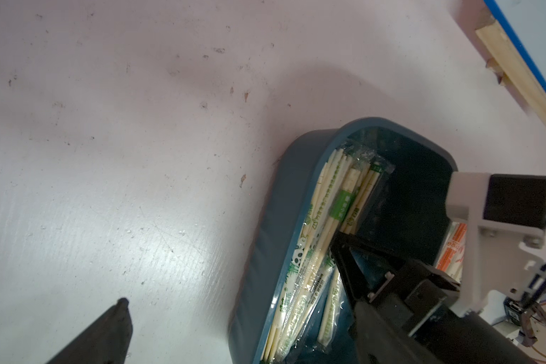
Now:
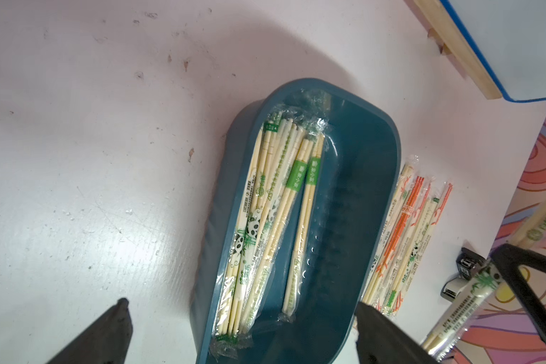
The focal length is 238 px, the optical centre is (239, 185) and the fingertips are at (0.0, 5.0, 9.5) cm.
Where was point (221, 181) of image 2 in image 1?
[271, 207]
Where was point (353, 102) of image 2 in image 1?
[414, 140]
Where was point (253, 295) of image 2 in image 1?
[290, 323]
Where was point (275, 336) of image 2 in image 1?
out of view
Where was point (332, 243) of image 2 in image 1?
[372, 276]
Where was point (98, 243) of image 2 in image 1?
[152, 260]
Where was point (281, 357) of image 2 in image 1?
out of view
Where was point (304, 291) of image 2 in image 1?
[341, 322]
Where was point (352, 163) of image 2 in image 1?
[401, 196]
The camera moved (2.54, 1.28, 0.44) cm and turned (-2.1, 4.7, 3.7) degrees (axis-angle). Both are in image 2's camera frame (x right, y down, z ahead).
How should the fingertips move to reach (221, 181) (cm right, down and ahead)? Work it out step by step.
Match in image 1: (271, 207)
Lens distortion: small
With the camera's turn undone = (271, 207) rotated by (2.1, -4.7, -3.7) degrees = (252, 197)
Parallax in x = 252 - 221 = 31 px
Pixels from centre = 252 - 239 = 13 px
Depth = (focal length · move right - pixels from centre · move ahead) / parallax = (238 · 2.54 - 13 · 0.44) / 31 = (604.52 - 5.72) / 31 = 598.8 / 31 = 19.3 cm
Right of the camera = (x - centre x) · depth / focal length = (221 - 239) · 19.3 / 238 = -1.5 cm
Down from the camera = (y - centre y) · depth / focal length = (181 - 185) · 19.3 / 238 = -0.3 cm
From the fingertips = (right, down, depth) - fingertips = (-1.5, -0.3, 19.3) - (0.0, 5.0, 9.5) = (-1.5, -5.3, 9.8) cm
Would the fingertips close on that exact spot? no
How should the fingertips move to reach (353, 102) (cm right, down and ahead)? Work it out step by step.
Match in image 1: (414, 140)
Lens distortion: small
With the camera's turn undone = (414, 140) rotated by (2.1, -4.7, -3.7) degrees = (384, 123)
Parallax in x = 384 - 353 = 31 px
Pixels from centre = 384 - 239 = 145 px
Depth = (focal length · move right - pixels from centre · move ahead) / parallax = (238 · 2.54 - 145 · 0.44) / 31 = (604.52 - 63.8) / 31 = 540.72 / 31 = 17.4 cm
Right of the camera ≈ 8.5 cm
Down from the camera ≈ -5.7 cm
From the fingertips = (right, down, depth) - fingertips = (8.5, -5.7, 17.4) - (0.0, 5.0, 9.5) = (8.5, -10.7, 7.9) cm
Would the fingertips close on that exact spot? no
